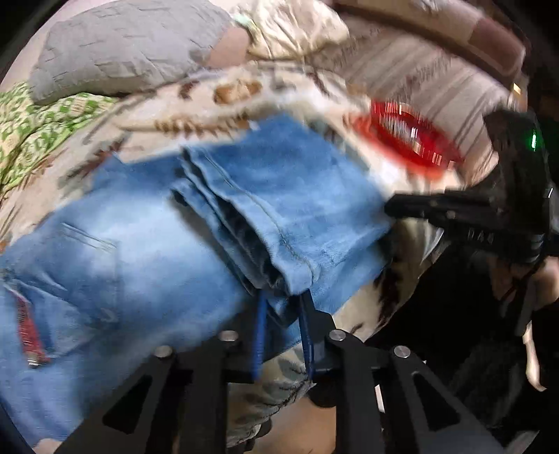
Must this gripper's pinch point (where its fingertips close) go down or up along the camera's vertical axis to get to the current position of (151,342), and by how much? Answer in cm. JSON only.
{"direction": "down", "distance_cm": 2.9}

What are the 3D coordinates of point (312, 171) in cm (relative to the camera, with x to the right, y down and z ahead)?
(2.9, -5.8, 17.5)

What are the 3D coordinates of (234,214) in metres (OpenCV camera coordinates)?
(-0.029, -0.017, 0.141)

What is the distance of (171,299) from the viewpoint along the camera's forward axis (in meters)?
0.126

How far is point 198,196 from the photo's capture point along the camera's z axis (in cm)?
15.4

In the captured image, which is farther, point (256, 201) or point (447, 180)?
point (447, 180)

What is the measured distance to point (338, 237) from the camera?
0.468 feet

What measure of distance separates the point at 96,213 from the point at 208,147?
0.389 ft

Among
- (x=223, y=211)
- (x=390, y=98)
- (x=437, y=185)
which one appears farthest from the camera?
(x=390, y=98)

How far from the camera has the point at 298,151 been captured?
0.183m

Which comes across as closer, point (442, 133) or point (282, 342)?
point (282, 342)

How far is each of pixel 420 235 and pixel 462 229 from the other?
9.0 cm

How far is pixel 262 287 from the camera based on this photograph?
12.9 cm

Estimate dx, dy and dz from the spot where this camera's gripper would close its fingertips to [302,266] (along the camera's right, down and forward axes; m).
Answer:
(0.013, -0.020, -0.013)

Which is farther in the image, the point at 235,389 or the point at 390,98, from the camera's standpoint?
the point at 390,98

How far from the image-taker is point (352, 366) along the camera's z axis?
0.194ft

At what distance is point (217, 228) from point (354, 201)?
109mm

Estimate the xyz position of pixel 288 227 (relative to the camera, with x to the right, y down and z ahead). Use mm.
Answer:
(6, -8, 131)

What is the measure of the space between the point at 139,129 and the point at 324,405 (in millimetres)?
689

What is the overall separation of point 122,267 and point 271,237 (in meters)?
0.112

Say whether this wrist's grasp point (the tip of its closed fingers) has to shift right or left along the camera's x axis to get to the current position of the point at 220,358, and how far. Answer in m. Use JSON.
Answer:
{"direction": "left", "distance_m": 0.020}

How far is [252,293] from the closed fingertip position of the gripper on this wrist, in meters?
0.019

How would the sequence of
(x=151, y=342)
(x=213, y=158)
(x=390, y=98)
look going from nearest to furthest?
(x=151, y=342), (x=213, y=158), (x=390, y=98)

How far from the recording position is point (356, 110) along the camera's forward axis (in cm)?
36.7

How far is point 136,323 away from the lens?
109 millimetres

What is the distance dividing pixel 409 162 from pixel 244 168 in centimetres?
26.9

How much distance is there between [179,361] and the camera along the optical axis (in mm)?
63
